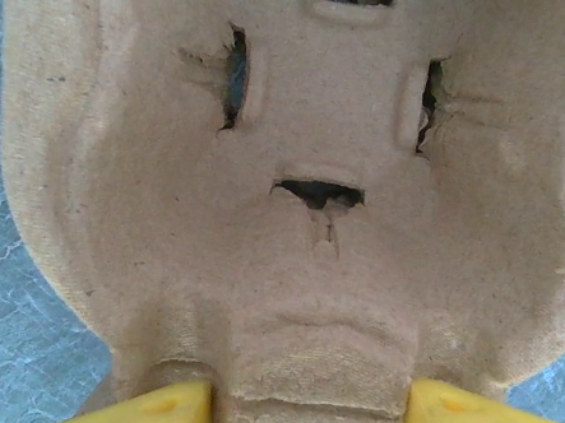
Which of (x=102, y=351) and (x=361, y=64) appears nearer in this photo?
(x=361, y=64)

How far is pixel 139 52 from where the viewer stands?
8.5cm

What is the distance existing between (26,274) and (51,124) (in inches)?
3.58

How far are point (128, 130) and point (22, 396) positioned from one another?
11.6 centimetres

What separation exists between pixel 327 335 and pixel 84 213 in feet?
0.148

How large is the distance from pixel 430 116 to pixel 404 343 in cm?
5.6

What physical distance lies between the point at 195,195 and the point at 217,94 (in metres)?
0.024

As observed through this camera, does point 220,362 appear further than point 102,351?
No

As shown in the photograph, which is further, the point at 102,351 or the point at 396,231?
the point at 102,351

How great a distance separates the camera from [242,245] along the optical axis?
10.0 centimetres

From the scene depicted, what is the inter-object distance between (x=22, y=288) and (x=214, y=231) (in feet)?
0.277

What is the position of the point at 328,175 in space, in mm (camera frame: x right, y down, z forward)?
(11, -8, 115)

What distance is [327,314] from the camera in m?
0.086

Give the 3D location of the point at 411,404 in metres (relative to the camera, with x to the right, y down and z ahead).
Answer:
(0.022, 0.033, 0.083)

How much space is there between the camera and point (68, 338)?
0.156 metres

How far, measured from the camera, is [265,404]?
0.083 m

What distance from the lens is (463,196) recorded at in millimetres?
101

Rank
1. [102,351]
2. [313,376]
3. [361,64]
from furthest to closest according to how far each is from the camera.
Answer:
[102,351]
[361,64]
[313,376]

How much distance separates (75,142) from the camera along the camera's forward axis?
80 millimetres

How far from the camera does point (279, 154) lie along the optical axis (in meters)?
0.115

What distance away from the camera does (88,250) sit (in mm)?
85

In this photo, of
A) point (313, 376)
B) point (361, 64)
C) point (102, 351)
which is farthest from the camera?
point (102, 351)

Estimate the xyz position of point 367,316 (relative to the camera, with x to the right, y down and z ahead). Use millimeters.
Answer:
(15, 18, 86)
